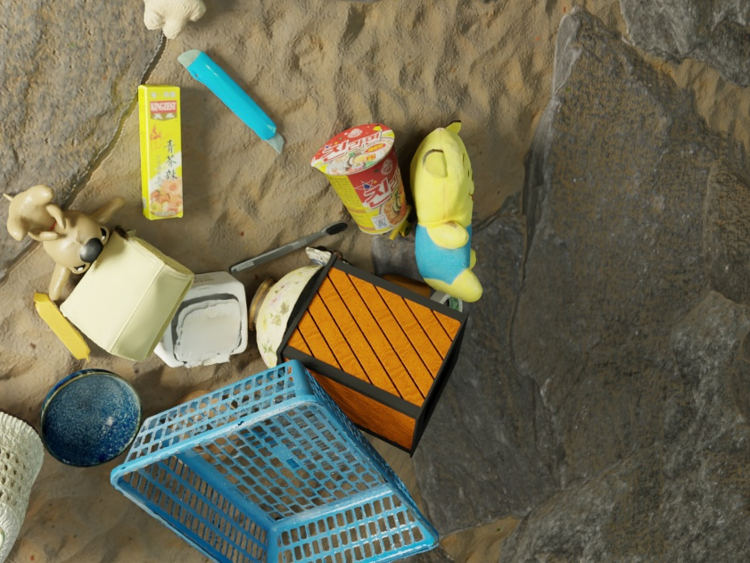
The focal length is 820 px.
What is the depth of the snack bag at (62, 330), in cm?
91.2
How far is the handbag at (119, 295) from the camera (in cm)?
89.3
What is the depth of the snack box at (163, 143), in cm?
91.4
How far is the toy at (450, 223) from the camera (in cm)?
105.1
